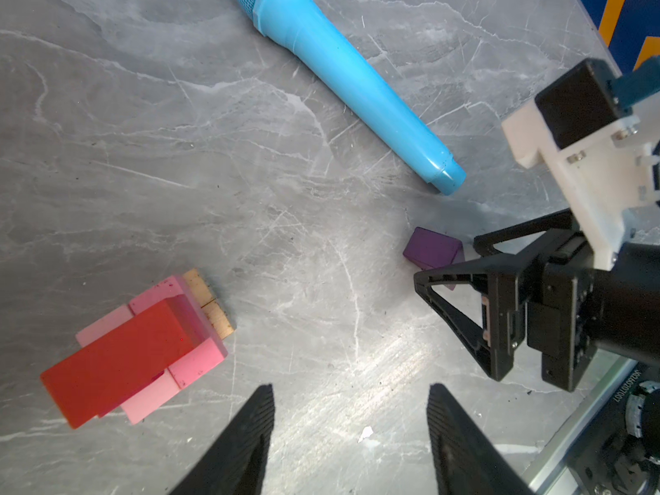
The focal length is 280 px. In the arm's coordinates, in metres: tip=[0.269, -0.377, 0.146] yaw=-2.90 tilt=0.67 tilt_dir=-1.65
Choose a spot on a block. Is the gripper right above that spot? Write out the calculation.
Block: at (118, 365)
Going straight down, the gripper lands at: (308, 340)
Offset right in the image: about -0.099 m
Offset up in the image: about 0.002 m
Image right, in the arm's axes = (cos(yaw), sin(yaw)) = (cos(-2.90), sin(-2.90)) = (-0.971, -0.239)
Image up, in the arm's axes = (-sin(yaw), cos(yaw)) = (0.239, -0.971)
Move = offset right * image right + offset up * image up = -0.099 * (-0.971, -0.239) + 0.002 * (0.239, -0.971) = (0.097, 0.022) m
Target = tip + move = (0.269, -0.377) + (0.097, 0.022) = (0.366, -0.355) m
Distance to move = sqrt(0.097^2 + 0.022^2) = 0.099 m
Lined up (within 0.02 m)? 0.099 >= 0.02, so no
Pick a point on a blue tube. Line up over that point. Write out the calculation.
Blue tube: at (291, 21)
Going straight down, the gripper lands at: (308, 340)
Offset right in the image: about -0.022 m
Offset up in the image: about 0.222 m
Image right, in the arm's axes = (cos(yaw), sin(yaw)) = (cos(-2.90), sin(-2.90)) = (-0.971, -0.239)
Image up, in the arm's axes = (-sin(yaw), cos(yaw)) = (0.239, -0.971)
Move = offset right * image right + offset up * image up = -0.022 * (-0.971, -0.239) + 0.222 * (0.239, -0.971) = (0.074, -0.210) m
Target = tip + move = (0.269, -0.377) + (0.074, -0.210) = (0.343, -0.587) m
Distance to move = sqrt(0.074^2 + (-0.210)^2) = 0.223 m
Already lined up (within 0.02 m)? 0.223 >= 0.02, so no
